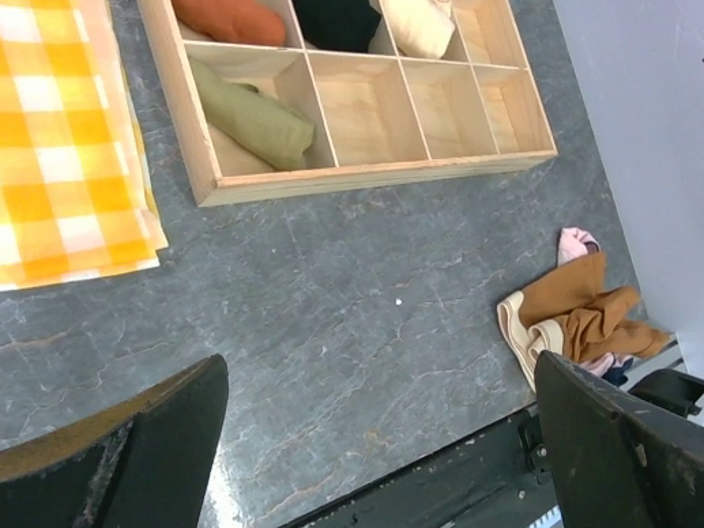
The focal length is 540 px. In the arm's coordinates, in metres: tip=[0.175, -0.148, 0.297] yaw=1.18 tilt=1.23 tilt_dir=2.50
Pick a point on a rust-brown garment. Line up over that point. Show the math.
Rust-brown garment: pixel (213, 4)
Where the gripper would land: (149, 417)
Gap right in the picture ≈ 0.001 m
Gap up in the picture ≈ 0.323 m
Picture right, in the arm's axes = (cos(yaw), sin(yaw)) = (cos(1.18), sin(1.18)) = (0.381, 0.925)
Picture up, in the arm's axes = (-sin(yaw), cos(yaw)) = (-0.925, 0.381)
Move = gap right × picture right + gap up × picture up = 0.001 × (0.381, 0.925) + 0.323 × (-0.925, 0.381) = (-0.298, 0.124) m
Goal = tip + move = (0.175, -0.148) + (-0.298, 0.124) = (-0.123, -0.024) m
Length of the move = √((-0.298)² + 0.124²) = 0.323 m
Already lined up (within 0.02 m)? 0.323 ≥ 0.02, so no
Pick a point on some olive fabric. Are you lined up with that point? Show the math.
Olive fabric: pixel (271, 128)
Where the gripper would land: (149, 417)
Gap right in the picture ≈ 0.059 m
Gap up in the picture ≈ 0.231 m
Picture right, in the arm's axes = (cos(yaw), sin(yaw)) = (cos(1.18), sin(1.18)) = (0.381, 0.925)
Picture up, in the arm's axes = (-sin(yaw), cos(yaw)) = (-0.925, 0.381)
Move = gap right × picture right + gap up × picture up = 0.059 × (0.381, 0.925) + 0.231 × (-0.925, 0.381) = (-0.191, 0.143) m
Goal = tip + move = (0.175, -0.148) + (-0.191, 0.143) = (-0.016, -0.005) m
Length of the move = √((-0.191)² + 0.143²) = 0.239 m
Lined up (within 0.02 m)? 0.239 ≥ 0.02, so no
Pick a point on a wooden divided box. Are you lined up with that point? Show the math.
Wooden divided box: pixel (398, 117)
Where the gripper would land: (149, 417)
Gap right in the picture ≈ 0.199 m
Gap up in the picture ≈ 0.305 m
Picture right, in the arm's axes = (cos(yaw), sin(yaw)) = (cos(1.18), sin(1.18)) = (0.381, 0.925)
Picture up, in the arm's axes = (-sin(yaw), cos(yaw)) = (-0.925, 0.381)
Move = gap right × picture right + gap up × picture up = 0.199 × (0.381, 0.925) + 0.305 × (-0.925, 0.381) = (-0.206, 0.300) m
Goal = tip + move = (0.175, -0.148) + (-0.206, 0.300) = (-0.031, 0.152) m
Length of the move = √((-0.206)² + 0.300²) = 0.364 m
Lined up (within 0.02 m)? 0.364 ≥ 0.02, so no
